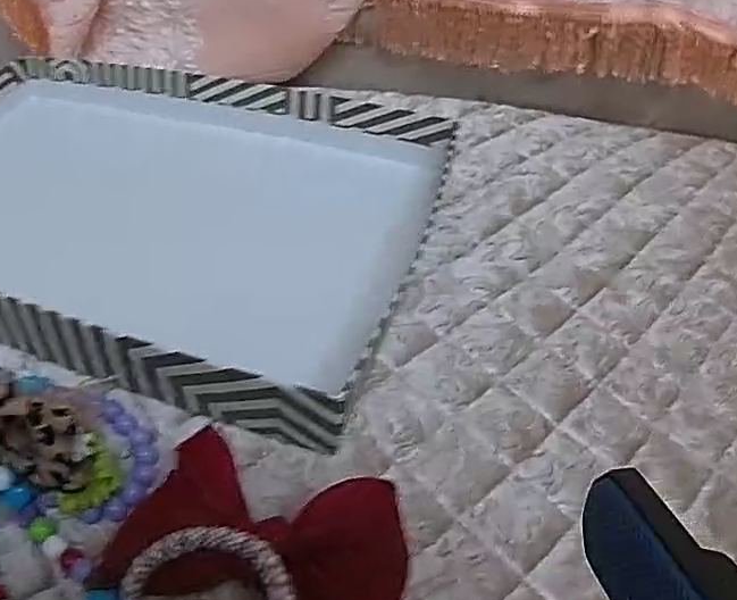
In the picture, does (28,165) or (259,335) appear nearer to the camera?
(259,335)

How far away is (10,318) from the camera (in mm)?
273

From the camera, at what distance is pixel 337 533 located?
8.14 inches

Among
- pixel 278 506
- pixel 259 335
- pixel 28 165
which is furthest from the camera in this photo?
pixel 28 165

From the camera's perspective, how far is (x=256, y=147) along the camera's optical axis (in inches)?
16.89

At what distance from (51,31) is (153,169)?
203 mm

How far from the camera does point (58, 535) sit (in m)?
0.22

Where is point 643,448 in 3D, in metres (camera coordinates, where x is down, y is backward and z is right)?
(0.063, -0.280, 0.119)

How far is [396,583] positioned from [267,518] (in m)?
0.05

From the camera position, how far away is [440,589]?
0.23 m

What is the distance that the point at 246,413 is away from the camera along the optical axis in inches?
10.37

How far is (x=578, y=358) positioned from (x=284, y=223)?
6.64 inches

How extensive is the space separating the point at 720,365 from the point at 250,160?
0.963 ft

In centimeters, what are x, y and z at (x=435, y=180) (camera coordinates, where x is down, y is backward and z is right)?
(-7.1, -41.2, 4.1)

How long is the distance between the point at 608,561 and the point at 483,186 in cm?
34.0

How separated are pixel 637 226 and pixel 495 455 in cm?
20.1

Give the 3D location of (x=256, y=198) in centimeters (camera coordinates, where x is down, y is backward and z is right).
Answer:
(-5.7, -39.0, -6.3)

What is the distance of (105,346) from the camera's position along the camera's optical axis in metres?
0.26

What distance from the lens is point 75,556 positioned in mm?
212

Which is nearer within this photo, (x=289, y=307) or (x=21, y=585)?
(x=21, y=585)

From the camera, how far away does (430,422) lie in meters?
0.28

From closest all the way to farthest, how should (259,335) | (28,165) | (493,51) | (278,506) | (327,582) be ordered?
(327,582) → (278,506) → (259,335) → (28,165) → (493,51)

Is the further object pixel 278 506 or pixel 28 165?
pixel 28 165
